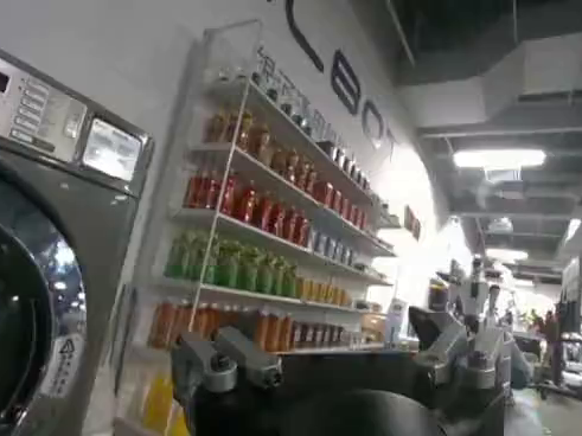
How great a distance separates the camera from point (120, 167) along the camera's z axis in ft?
2.424

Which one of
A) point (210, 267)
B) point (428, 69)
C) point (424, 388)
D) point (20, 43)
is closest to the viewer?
point (424, 388)

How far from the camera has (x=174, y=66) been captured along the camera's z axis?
1.635 m

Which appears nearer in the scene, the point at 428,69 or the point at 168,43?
the point at 168,43

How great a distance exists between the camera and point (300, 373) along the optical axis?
140 mm

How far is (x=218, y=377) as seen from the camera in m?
0.131

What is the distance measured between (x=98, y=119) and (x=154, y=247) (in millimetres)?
967

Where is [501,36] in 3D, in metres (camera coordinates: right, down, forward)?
(1.697, -1.461, 2.992)

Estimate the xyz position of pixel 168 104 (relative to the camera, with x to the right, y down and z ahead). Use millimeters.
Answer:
(-497, -462, 1619)

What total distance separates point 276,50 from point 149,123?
0.919 metres

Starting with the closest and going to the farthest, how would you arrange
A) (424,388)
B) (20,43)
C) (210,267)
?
(424,388) < (20,43) < (210,267)

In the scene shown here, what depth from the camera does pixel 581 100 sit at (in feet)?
10.551

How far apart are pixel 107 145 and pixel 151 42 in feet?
3.321

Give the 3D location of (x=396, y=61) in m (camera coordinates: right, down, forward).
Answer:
(0.988, -1.464, 3.561)

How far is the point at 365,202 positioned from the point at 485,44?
1.703m

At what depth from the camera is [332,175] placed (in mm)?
2410

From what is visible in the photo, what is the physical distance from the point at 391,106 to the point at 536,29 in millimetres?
1239

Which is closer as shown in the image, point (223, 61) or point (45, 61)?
point (45, 61)

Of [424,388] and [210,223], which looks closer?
[424,388]

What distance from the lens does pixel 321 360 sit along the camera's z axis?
149 millimetres

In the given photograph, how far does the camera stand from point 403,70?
3.538 metres

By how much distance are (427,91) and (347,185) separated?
1569mm

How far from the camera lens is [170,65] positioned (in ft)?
5.294
